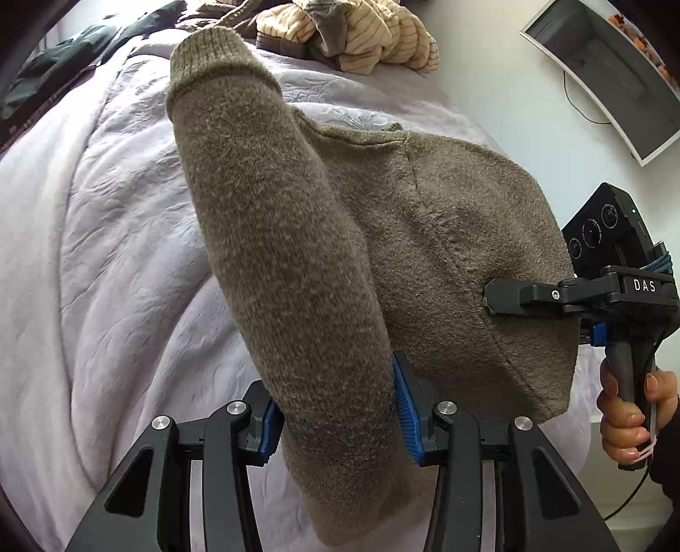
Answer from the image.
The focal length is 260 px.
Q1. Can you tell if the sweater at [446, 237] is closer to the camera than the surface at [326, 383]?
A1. no

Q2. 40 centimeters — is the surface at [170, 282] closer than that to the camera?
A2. yes

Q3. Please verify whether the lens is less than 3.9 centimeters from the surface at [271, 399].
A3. no

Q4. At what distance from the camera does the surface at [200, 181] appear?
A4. 7.2 centimeters

